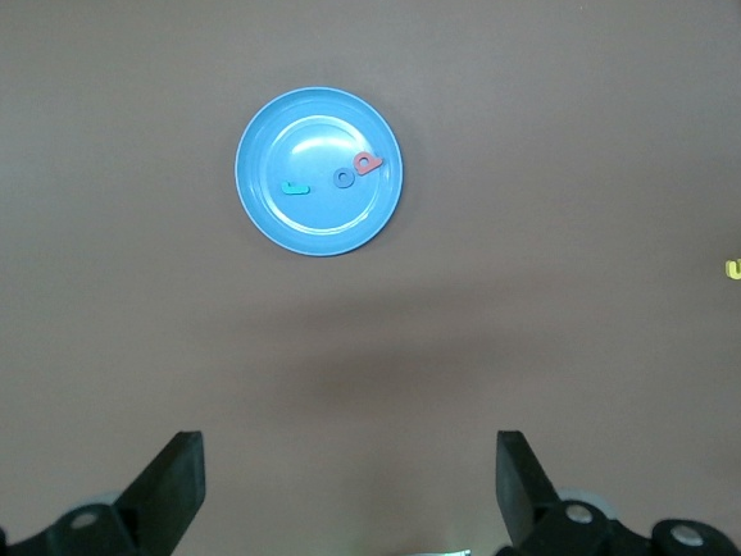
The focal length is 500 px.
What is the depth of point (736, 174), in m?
0.612
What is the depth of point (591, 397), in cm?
65.3
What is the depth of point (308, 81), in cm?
59.5
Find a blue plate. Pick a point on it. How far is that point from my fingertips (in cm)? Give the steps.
Where the fingertips would meet: at (352, 441), depth ≈ 16.4 cm
Blue plate: at (318, 172), depth ≈ 60.2 cm
Forward = object depth - fingertip depth = 60.2 - 16.4 = 43.8 cm
Right of the fingertips ≈ -6.8 cm
Down from the fingertips ≈ -16.1 cm
Total distance = √(forward² + right² + down²) = √(43.8² + (-6.8)² + (-16.1)²) = 47.2 cm
